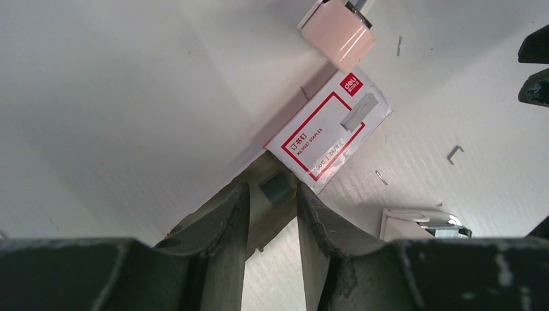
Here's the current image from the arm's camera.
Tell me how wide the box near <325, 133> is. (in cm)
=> 3.8
